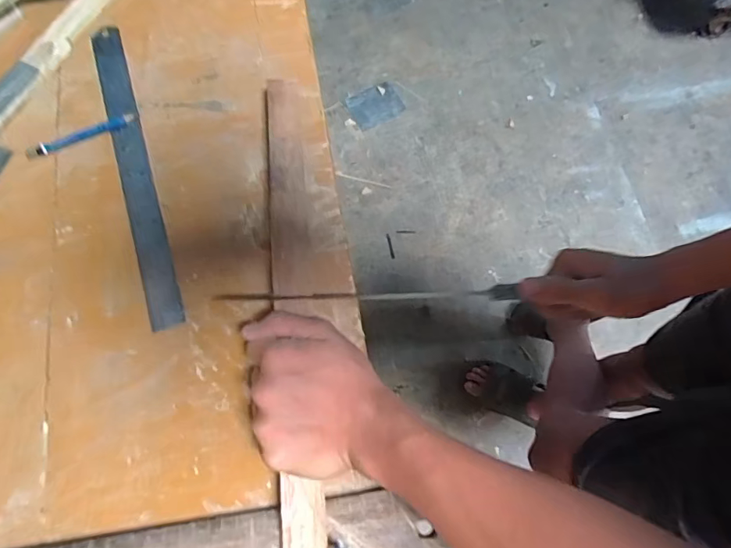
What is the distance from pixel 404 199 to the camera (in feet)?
4.186

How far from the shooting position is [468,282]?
48.05 inches

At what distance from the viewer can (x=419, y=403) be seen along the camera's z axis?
1.115 metres

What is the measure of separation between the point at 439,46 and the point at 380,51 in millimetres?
192

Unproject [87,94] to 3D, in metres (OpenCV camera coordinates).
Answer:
(-0.271, -0.174, 0.439)

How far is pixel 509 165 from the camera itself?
1.317 m

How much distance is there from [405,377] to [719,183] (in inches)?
42.25

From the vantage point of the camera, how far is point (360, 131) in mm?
1342

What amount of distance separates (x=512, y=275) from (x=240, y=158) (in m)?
0.966

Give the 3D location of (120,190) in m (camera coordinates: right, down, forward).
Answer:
(-0.220, -0.075, 0.406)

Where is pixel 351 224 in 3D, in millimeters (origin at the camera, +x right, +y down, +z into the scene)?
(-39, -135, 1231)

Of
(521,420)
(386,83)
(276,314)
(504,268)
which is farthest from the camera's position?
(386,83)

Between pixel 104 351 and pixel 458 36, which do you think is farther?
pixel 458 36

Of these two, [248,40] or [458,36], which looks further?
[458,36]

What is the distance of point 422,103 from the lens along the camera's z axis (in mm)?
1380

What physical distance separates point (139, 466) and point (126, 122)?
303 millimetres

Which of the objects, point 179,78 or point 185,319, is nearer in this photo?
point 185,319

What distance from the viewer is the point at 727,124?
53.50 inches

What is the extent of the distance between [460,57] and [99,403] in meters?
1.447

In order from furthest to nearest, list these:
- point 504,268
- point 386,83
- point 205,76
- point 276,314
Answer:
1. point 386,83
2. point 504,268
3. point 205,76
4. point 276,314

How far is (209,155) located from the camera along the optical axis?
1.355 feet

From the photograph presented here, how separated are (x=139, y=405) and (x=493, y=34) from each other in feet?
5.070

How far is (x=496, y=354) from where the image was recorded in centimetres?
116.2
